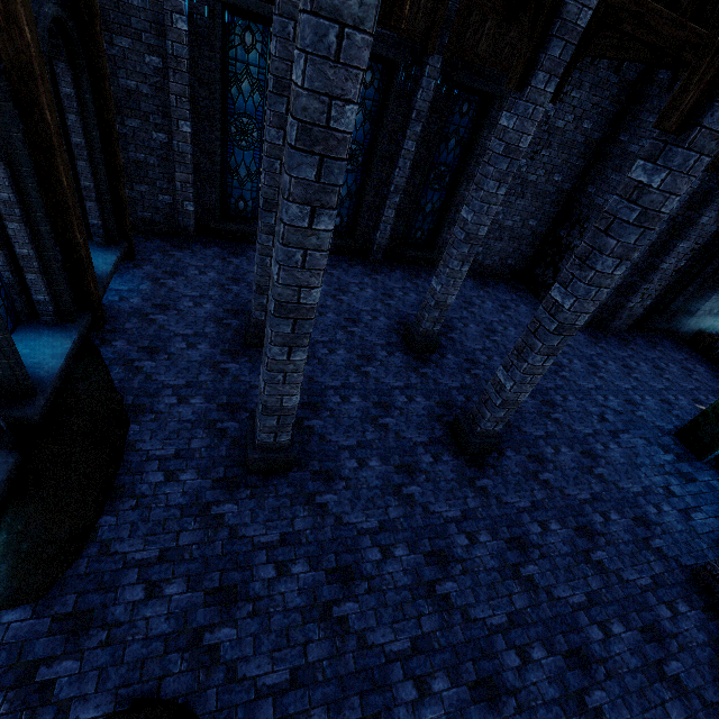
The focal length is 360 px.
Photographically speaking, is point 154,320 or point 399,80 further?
point 399,80

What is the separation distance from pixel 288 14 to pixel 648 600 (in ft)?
32.6

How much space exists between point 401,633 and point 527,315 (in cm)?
1096

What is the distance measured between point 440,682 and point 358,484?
8.64ft

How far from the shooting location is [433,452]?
690 centimetres

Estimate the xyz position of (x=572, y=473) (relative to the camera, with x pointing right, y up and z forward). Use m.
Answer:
(4.38, -2.35, 7.40)

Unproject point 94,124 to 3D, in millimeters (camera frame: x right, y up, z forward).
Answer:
(-5034, 4478, 6840)

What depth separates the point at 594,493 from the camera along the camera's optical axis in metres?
7.14

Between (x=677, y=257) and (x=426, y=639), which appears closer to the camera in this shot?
(x=426, y=639)

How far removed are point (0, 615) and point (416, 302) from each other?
33.9 feet

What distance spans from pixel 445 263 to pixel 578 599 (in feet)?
21.1

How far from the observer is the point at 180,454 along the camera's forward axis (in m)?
5.59

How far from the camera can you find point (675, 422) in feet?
32.2

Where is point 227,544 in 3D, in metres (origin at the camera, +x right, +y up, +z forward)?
(-1.77, -2.47, 4.81)

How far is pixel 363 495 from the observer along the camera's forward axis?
5.84m

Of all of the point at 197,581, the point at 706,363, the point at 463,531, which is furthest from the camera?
the point at 706,363

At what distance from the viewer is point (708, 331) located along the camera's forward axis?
14.5 meters

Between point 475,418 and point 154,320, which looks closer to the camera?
point 475,418

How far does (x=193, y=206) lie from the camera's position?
33.2ft

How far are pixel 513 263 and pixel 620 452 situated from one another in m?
8.36

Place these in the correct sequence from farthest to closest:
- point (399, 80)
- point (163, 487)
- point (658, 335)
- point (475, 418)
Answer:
point (658, 335), point (399, 80), point (475, 418), point (163, 487)

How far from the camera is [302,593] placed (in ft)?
15.1

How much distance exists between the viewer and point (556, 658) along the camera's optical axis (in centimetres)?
477
